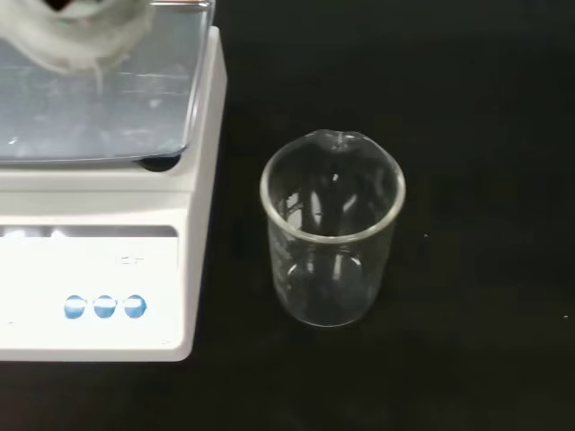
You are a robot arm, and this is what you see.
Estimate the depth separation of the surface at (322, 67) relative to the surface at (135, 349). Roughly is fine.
165 mm behind.
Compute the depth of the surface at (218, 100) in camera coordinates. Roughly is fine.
Roughly 395 mm from the viewpoint.
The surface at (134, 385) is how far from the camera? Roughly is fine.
It's about 300 mm away.
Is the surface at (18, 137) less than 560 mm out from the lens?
yes
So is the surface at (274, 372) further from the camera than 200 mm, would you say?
yes
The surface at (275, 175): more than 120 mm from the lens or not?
yes
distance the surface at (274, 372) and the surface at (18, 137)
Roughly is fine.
The distance is about 195 mm.
